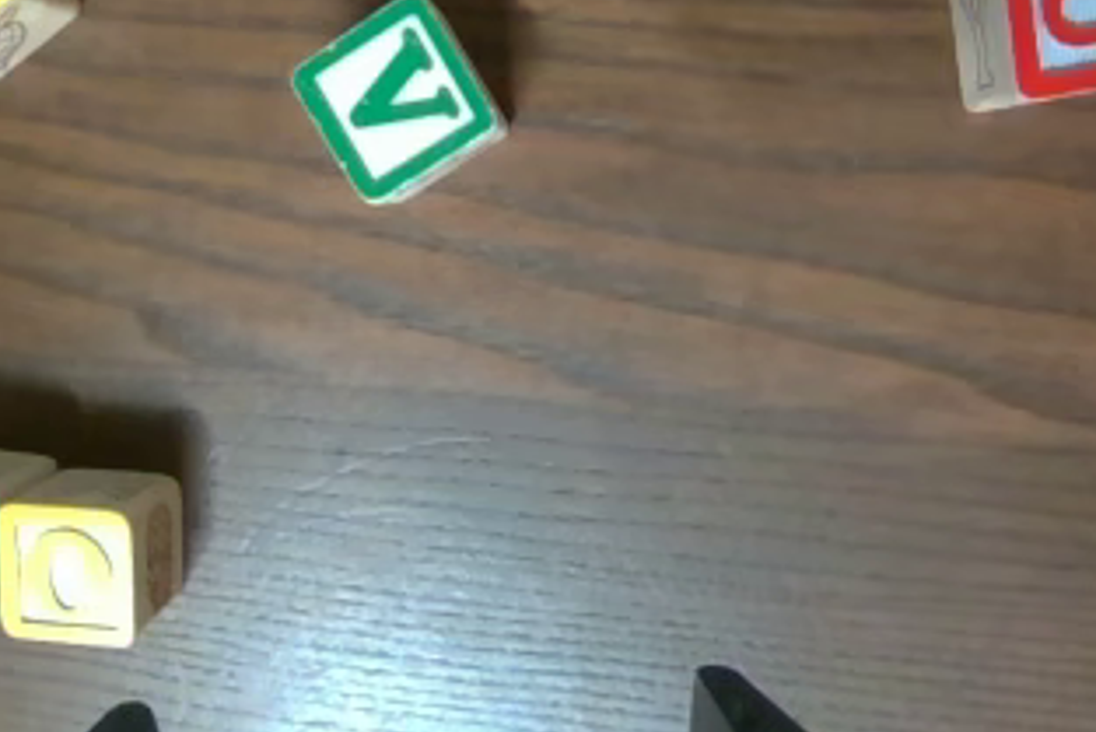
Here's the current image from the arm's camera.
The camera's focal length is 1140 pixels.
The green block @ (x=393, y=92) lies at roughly 21.1 centimetres from the camera.
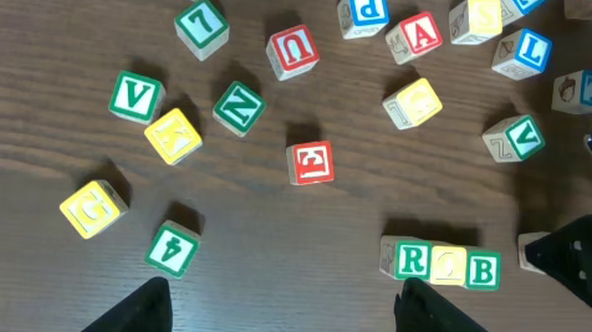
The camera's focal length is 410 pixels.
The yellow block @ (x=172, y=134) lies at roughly 29.0 centimetres from the camera.
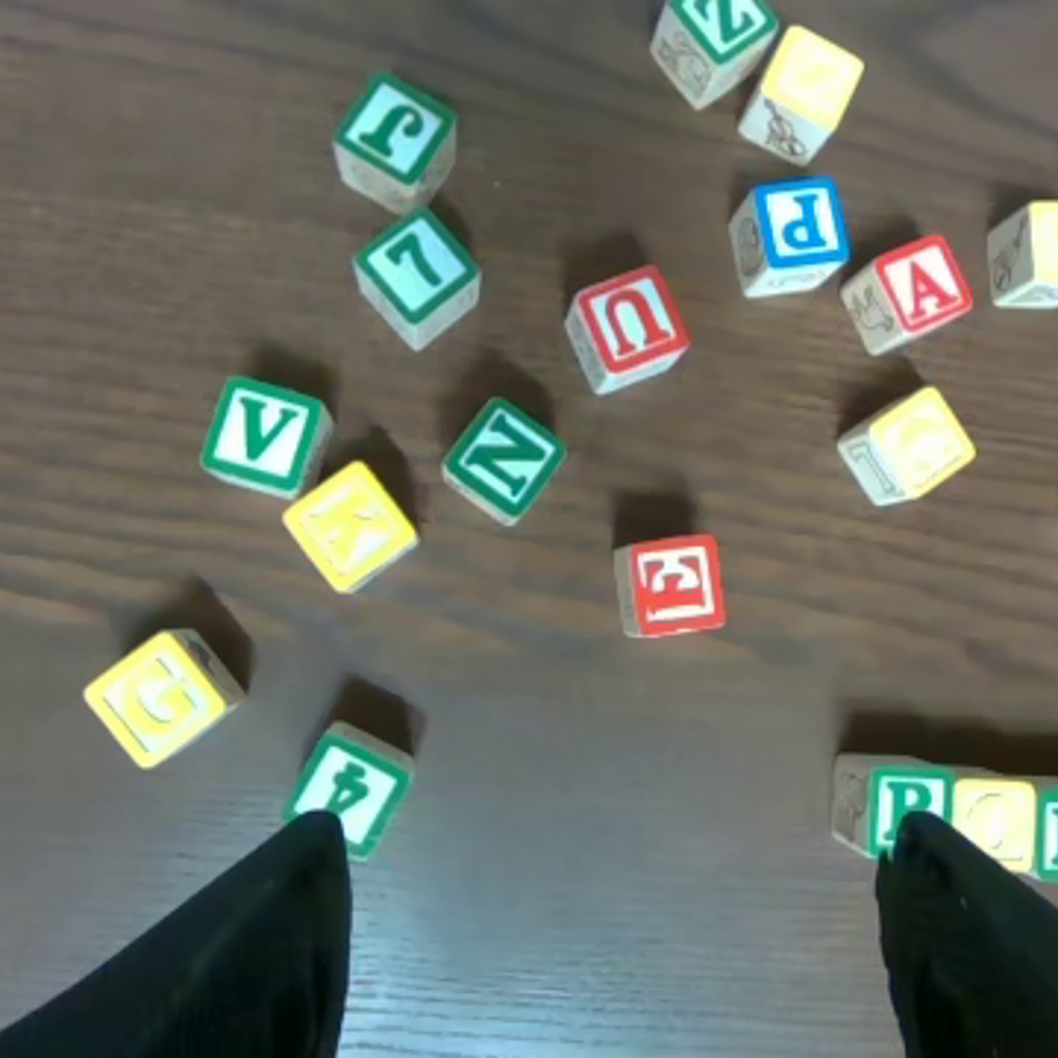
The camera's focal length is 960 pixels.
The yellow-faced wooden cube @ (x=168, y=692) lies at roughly 28.2 centimetres from the camera.
